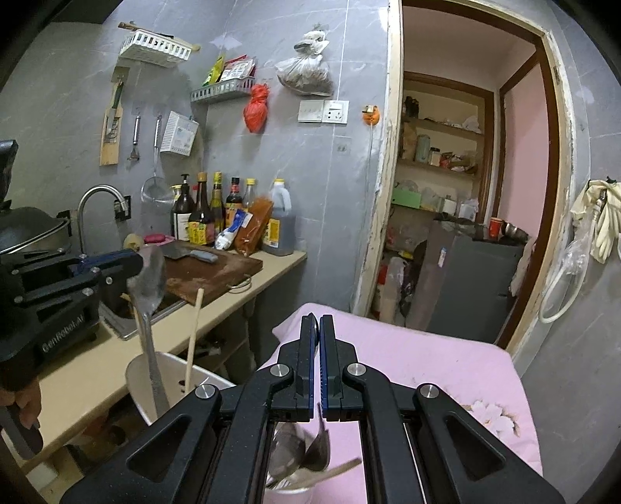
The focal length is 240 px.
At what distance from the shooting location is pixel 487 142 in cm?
135.3

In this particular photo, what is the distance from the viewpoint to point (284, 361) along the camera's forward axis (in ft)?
0.288

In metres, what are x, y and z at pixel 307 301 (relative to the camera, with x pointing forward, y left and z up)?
(0.914, 0.017, -0.155)

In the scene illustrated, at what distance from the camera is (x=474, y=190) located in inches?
64.15

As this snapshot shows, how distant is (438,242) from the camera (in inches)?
47.35

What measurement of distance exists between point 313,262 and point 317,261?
15 millimetres

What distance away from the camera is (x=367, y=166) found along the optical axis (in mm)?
702

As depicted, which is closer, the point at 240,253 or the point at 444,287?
the point at 240,253

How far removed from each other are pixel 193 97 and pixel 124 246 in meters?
0.637

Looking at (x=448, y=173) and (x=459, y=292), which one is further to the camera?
(x=448, y=173)

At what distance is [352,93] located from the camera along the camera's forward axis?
631mm

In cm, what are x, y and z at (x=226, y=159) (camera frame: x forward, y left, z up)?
(85.7, 34.5, 41.1)

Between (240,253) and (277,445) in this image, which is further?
(240,253)

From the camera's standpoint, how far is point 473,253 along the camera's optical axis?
0.953 metres

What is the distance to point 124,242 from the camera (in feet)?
2.034

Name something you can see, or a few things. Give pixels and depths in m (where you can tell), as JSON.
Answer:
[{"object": "white cup", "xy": [171, 380], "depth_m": 0.175}, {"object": "wooden chopstick", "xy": [194, 333]}, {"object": "pink cloth-covered table", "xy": [427, 357], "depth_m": 0.382}, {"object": "counter", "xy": [97, 372]}, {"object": "silver spoon", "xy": [150, 271], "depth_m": 0.156}, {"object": "open doorway", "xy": [466, 194], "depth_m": 1.695}]

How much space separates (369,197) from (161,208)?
0.760m

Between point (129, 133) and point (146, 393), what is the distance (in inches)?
31.78
